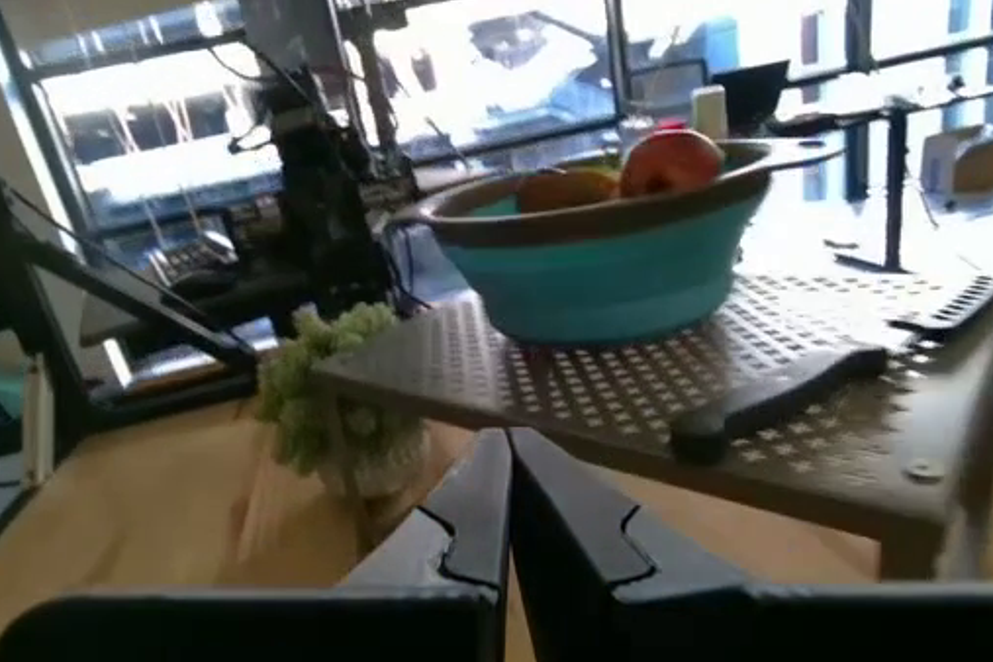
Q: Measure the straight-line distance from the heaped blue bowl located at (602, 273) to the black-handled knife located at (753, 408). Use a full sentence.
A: The distance from the heaped blue bowl located at (602, 273) to the black-handled knife located at (753, 408) is 90 millimetres.
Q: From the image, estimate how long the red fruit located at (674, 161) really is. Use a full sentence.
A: The longest visible dimension of the red fruit located at (674, 161) is 44 millimetres.
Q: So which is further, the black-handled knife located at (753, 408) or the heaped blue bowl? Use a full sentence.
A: Depth comparison of the black-handled knife located at (753, 408) and the heaped blue bowl: the farther is the heaped blue bowl.
